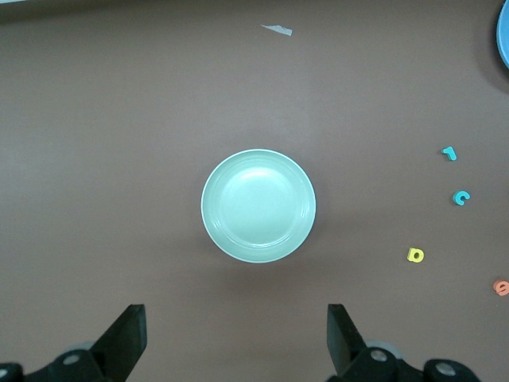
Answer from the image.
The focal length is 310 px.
Prompt: How far left or right of the fingertips is the green plate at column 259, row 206? A rough figure will do.
Response: 14mm to the right

Prompt: How much reach is still needed along the approach axis to get level with the green plate? A rough figure will do.
Response: 383mm

